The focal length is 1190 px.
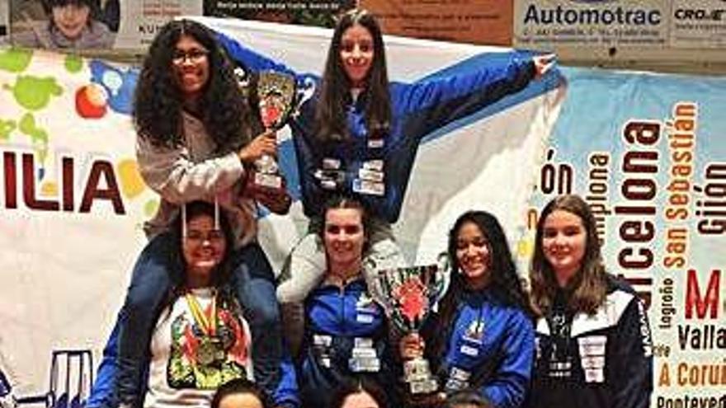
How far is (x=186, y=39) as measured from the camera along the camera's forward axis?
9.98 feet

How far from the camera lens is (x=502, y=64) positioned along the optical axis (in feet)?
11.3

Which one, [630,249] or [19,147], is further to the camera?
[630,249]

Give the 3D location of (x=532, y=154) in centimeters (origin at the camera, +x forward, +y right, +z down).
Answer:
(361, 52, -15)

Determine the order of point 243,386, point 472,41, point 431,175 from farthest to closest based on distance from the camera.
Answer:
point 472,41 > point 431,175 > point 243,386

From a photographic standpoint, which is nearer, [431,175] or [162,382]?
[162,382]

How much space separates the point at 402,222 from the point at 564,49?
1.17 metres

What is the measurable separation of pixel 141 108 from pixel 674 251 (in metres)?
2.04

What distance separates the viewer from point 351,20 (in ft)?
10.4

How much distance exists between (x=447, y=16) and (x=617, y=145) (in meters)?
0.79

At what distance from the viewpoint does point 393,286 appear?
3.19 metres

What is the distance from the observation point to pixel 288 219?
3.50 meters

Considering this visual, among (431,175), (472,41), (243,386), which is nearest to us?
(243,386)

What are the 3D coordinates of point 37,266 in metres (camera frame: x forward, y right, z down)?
(3.46, -0.95, 0.18)

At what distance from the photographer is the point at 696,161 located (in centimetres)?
412

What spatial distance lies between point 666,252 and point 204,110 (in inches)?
73.0

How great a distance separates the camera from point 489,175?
3604 millimetres

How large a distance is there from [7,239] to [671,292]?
223cm

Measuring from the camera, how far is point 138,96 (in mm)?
3057

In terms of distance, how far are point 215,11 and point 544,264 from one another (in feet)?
5.50

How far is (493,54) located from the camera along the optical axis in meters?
3.52

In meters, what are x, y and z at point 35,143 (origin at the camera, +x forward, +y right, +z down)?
(3.43, -0.95, -0.17)

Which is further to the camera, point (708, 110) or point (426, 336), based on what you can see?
point (708, 110)
